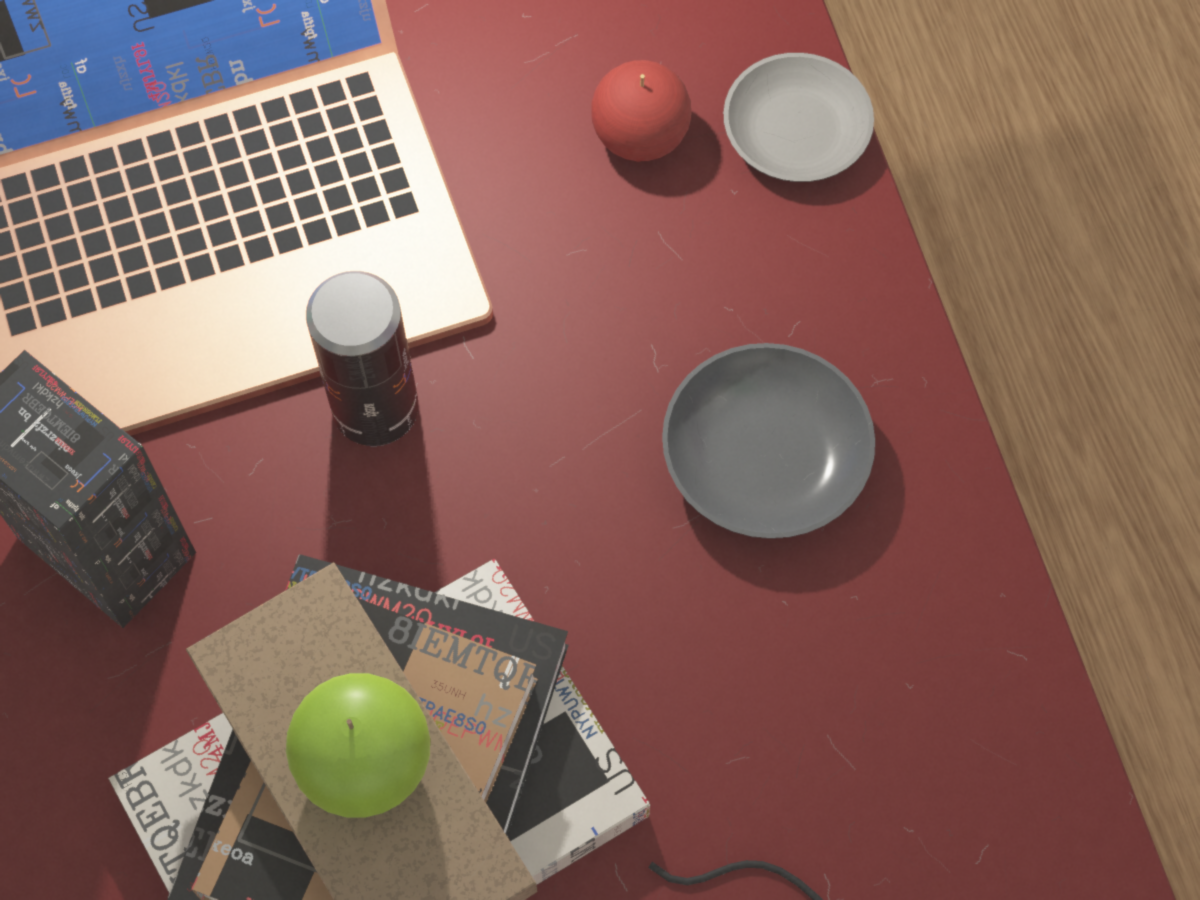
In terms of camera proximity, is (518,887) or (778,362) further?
(778,362)

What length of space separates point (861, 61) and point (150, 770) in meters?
1.42

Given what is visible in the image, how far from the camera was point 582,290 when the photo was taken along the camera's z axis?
1319 millimetres

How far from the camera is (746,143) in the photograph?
4.434 feet

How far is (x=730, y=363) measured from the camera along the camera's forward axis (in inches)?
50.29

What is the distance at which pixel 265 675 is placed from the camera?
111.2 centimetres

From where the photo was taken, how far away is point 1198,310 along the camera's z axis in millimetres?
2210

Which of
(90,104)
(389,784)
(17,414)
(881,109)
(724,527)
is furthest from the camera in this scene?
(881,109)

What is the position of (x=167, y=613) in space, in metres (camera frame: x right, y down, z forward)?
(-0.254, 0.096, 1.234)

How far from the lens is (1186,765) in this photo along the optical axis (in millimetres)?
2017

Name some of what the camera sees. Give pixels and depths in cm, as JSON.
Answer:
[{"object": "can", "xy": [363, 357], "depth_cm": 116.0}]

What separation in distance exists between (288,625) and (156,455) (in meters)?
0.20

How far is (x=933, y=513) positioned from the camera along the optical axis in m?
1.26

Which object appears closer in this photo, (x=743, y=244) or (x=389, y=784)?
(x=389, y=784)

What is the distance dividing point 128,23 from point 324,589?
1.341ft

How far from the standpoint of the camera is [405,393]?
123.4 cm

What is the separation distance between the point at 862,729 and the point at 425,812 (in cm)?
27.2

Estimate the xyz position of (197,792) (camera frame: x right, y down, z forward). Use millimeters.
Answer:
(-223, 190, 1165)
